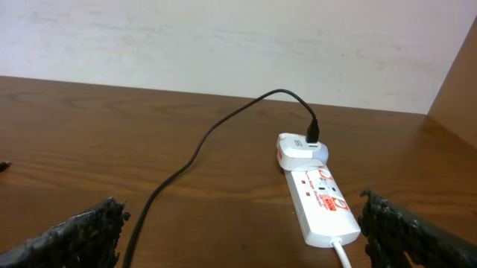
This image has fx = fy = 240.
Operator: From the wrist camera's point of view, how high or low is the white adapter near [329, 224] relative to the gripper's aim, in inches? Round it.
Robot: down: 5
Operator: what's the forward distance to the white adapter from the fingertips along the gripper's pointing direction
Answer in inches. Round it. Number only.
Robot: 5
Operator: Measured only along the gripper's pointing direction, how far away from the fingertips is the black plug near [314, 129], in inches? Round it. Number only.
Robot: 10
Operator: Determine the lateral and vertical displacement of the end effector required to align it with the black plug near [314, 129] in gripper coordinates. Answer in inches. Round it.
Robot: right: 4 / down: 3
